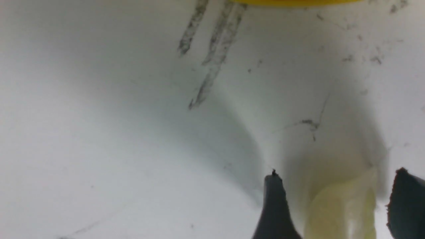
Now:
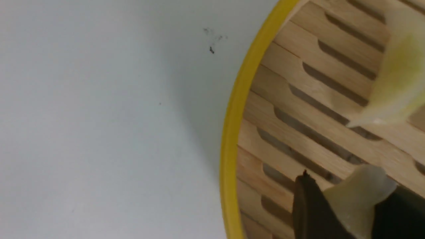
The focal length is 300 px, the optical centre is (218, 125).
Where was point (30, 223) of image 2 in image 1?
out of view
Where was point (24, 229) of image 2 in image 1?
out of view
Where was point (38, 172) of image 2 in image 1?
out of view
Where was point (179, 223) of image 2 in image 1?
out of view
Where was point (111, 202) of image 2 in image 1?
out of view
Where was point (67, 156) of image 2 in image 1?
out of view
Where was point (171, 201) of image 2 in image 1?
out of view
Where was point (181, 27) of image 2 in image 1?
out of view
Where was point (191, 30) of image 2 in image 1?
out of view
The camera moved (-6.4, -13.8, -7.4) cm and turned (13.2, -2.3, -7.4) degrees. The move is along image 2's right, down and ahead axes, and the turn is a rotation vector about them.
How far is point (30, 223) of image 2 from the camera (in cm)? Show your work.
Same point in image 1: out of view, so can't triangulate
Depth by eye ≈ 20.7 cm
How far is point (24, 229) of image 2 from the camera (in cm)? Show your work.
Same point in image 1: out of view, so can't triangulate
Depth by eye ≈ 20.7 cm
